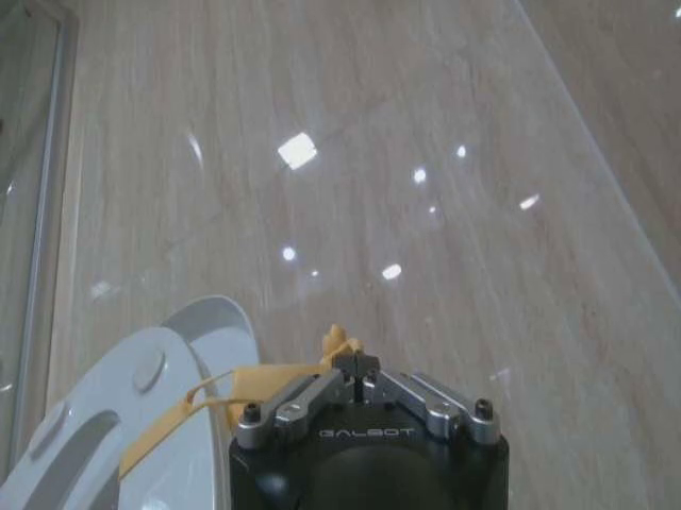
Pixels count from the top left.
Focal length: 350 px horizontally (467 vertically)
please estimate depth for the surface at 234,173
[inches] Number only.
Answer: 26.1
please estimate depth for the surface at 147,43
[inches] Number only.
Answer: 36.9
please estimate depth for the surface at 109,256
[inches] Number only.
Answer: 30.6
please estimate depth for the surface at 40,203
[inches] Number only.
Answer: 35.7
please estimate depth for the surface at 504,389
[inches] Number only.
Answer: 14.7
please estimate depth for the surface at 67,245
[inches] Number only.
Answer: 34.1
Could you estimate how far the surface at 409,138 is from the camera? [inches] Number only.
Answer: 20.0
